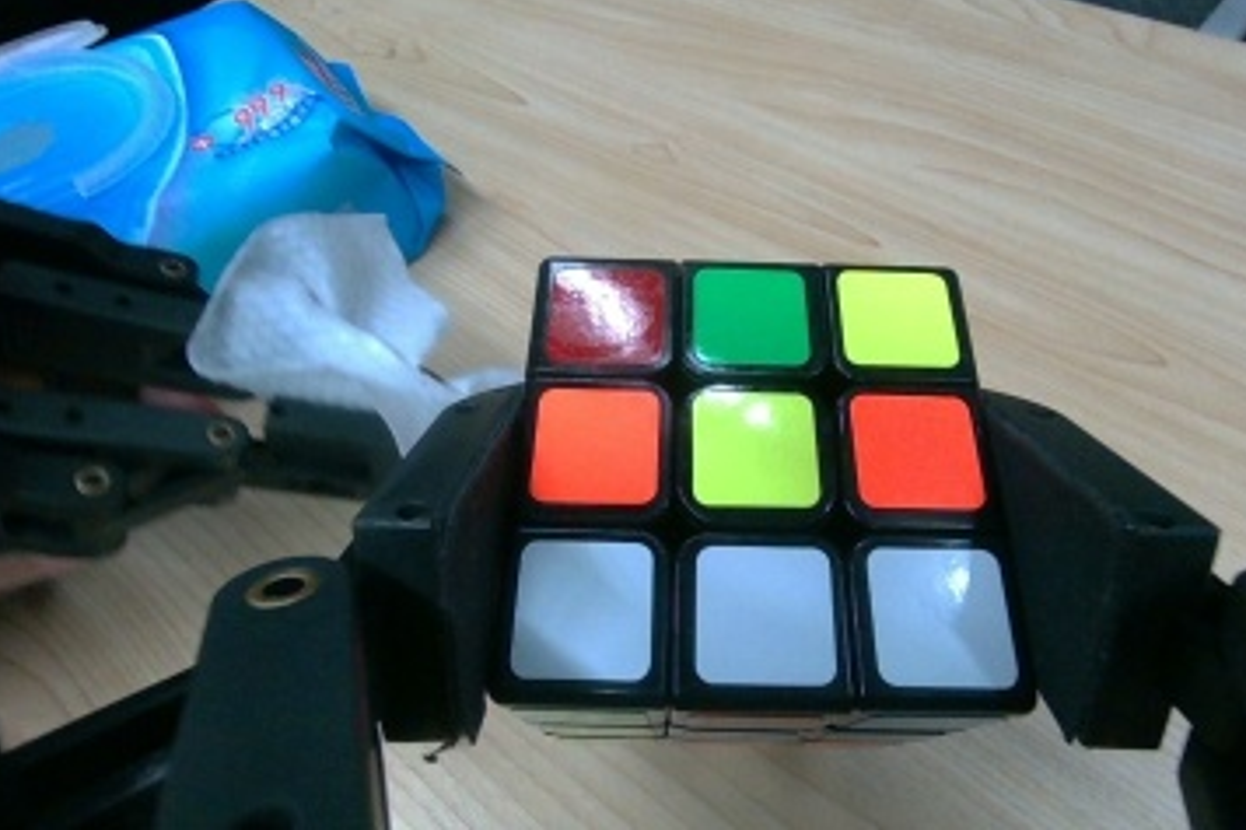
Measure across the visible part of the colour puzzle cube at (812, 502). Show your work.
True size ~ 5.1 cm
Edge pixels: (524, 495), (1000, 507)
Size in the image = sqrt((1000 - 524)**2 + (507 - 495)**2) = 476 px
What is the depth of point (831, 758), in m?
0.18
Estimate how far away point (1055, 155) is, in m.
0.29
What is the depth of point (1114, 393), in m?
0.23
